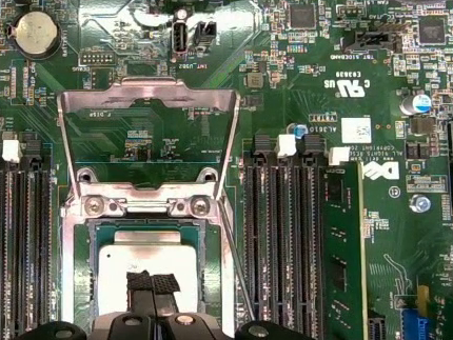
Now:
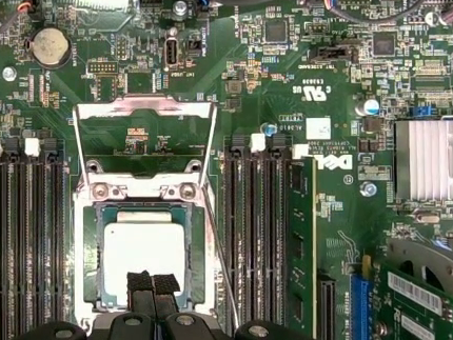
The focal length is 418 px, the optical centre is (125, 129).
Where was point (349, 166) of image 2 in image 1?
[395, 176]
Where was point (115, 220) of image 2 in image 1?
[112, 241]
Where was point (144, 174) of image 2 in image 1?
[148, 185]
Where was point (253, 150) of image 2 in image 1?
[280, 154]
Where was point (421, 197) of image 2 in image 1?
out of view
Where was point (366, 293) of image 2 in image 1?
[424, 333]
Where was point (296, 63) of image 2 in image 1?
[328, 53]
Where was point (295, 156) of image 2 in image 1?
[332, 161]
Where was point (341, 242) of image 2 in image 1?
[388, 269]
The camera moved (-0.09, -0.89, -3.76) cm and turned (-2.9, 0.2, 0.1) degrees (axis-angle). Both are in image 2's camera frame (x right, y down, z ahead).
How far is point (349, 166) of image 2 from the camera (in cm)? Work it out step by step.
In image 1: (395, 176)
Lens distortion: small
With the camera's turn undone = (395, 176) rotated by (2.9, -0.2, -0.1) degrees = (392, 154)
Parallax in x = 392 − 349 = 43 px
Pixels from centre = 392 − 125 = 267 px
Depth = (focal length × move right − pixels from centre × move ahead) ÷ parallax = (418 × (-0.09) − 267 × (-3.76)) ÷ 43 = (-37.62 − (-1003.92)) ÷ 43 = 966.3 ÷ 43 = 22.5 cm
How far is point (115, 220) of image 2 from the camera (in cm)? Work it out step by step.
In image 1: (112, 241)
Lens distortion: small
With the camera's turn undone = (112, 241) rotated by (2.9, -0.2, -0.1) degrees = (111, 219)
Parallax in x = 111 − 115 = -4 px, too small to triangulate
Depth by eye ≈ 22.1 cm
